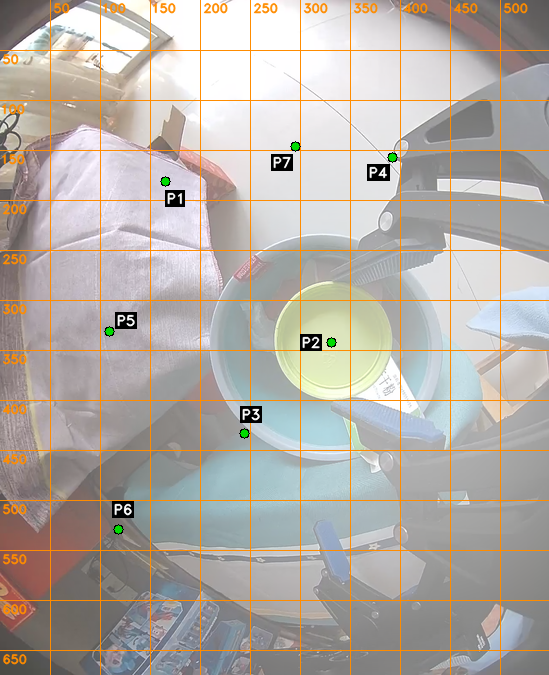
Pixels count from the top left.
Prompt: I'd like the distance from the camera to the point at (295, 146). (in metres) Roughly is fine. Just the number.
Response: 0.54

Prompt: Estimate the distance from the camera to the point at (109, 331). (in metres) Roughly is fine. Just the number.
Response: 0.26

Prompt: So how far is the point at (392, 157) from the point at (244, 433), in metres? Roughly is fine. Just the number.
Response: 0.71

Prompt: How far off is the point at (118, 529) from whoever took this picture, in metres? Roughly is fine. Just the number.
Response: 0.42

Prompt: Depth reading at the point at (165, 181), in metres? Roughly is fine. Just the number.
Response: 0.32

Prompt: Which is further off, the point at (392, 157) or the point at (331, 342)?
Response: point at (392, 157)

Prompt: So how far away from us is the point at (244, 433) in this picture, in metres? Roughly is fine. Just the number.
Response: 0.43

